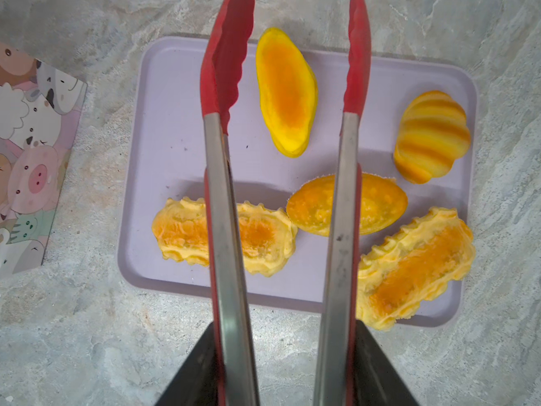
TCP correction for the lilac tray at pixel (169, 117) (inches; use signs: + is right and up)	(-5.1, 0.1)
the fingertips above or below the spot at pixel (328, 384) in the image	above
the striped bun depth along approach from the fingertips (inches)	7.7
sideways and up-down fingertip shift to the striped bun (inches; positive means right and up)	(5.8, 0.0)
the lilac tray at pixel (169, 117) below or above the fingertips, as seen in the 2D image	above
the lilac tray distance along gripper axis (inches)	10.1
